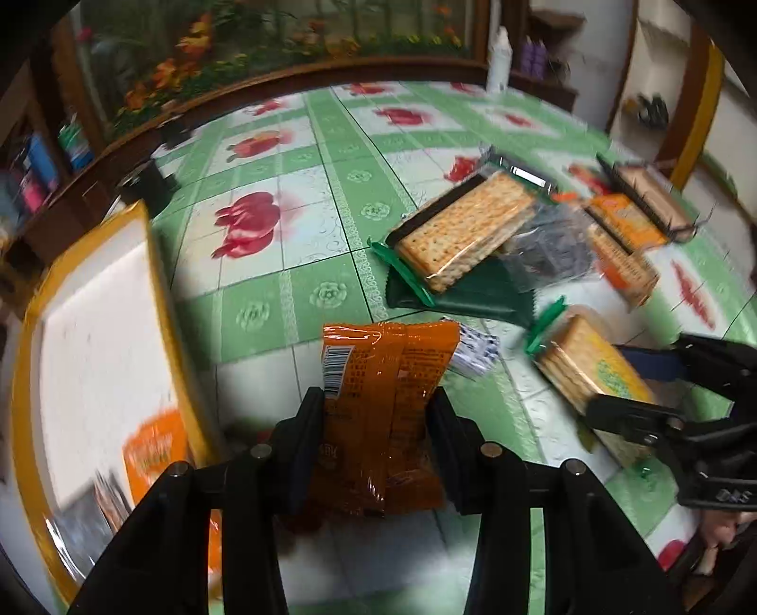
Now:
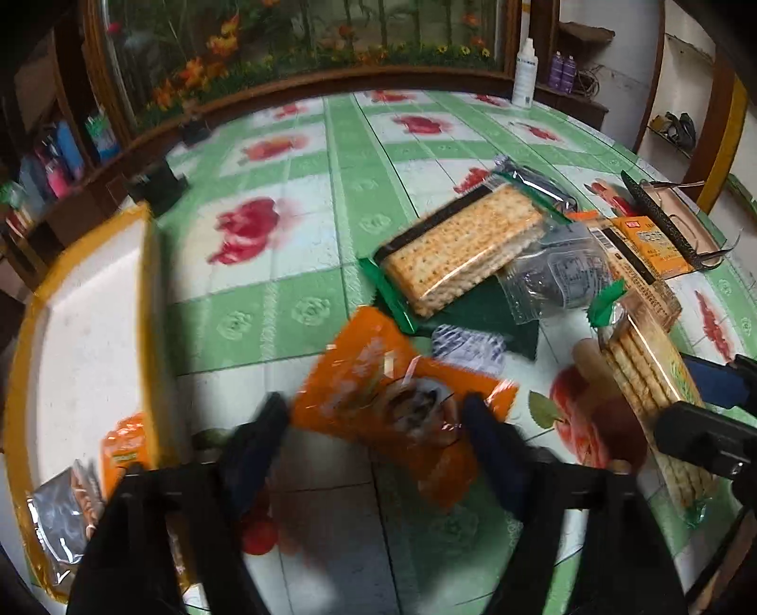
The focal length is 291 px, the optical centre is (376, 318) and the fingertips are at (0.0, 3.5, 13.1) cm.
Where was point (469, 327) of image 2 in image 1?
[476, 299]
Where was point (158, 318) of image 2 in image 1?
[173, 315]
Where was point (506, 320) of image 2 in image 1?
[507, 291]
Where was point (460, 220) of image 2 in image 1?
[463, 205]
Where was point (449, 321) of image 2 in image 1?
[459, 295]
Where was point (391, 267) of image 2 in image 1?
[404, 249]
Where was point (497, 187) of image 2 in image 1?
[491, 174]
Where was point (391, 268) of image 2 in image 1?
[404, 250]
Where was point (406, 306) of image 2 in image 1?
[424, 283]
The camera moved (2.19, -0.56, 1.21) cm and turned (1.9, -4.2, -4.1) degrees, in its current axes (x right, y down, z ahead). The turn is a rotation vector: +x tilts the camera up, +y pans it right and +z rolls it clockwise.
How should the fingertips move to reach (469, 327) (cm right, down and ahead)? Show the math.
In image 1: (476, 299)
Lens distortion: too large to triangulate
Depth by eye ≈ 14.0 cm
Right of the camera = (x − centre x) × depth / focal length = (469 − 376) × 14.0 / 291 = 4.5 cm
Down from the camera = (y − centre y) × depth / focal length = (327 − 318) × 14.0 / 291 = 0.4 cm
Offset = (right, down, depth) − fingertips = (4.5, 0.4, 14.0) − (0.0, 3.5, 13.1) = (4.5, -3.1, 0.9) cm
Between the fingers? no
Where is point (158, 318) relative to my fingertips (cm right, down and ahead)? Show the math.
In image 1: (173, 315)
Lens distortion: too large to triangulate
Depth by eye ≈ 14.1 cm
Right of the camera ≈ -13.3 cm
Down from the camera ≈ 0.0 cm
Offset = (right, down, depth) − fingertips = (-13.3, 0.0, 14.1) − (0.0, 3.5, 13.1) = (-13.3, -3.5, 1.0) cm
Between the fingers? no
